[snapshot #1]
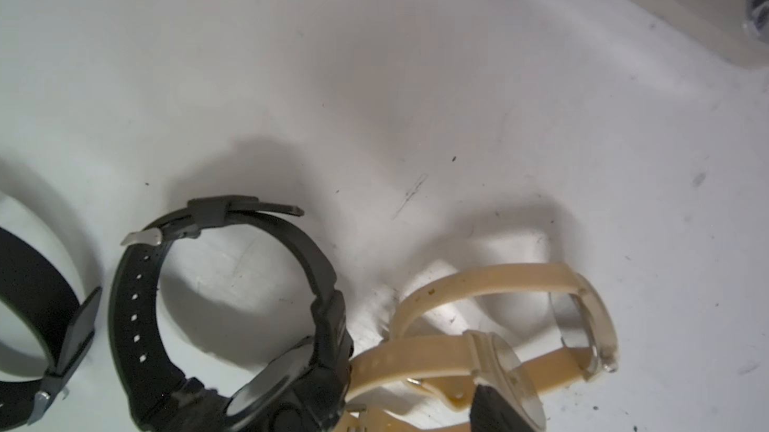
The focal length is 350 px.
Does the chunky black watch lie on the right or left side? left
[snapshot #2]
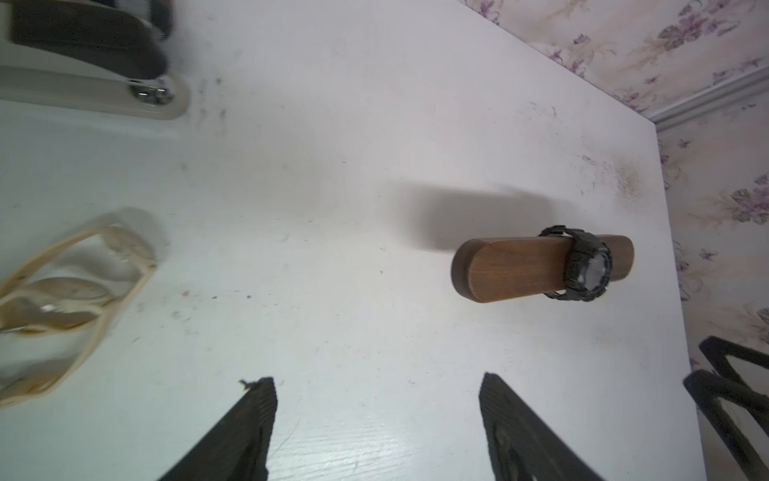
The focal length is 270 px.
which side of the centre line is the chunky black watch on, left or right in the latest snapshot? right
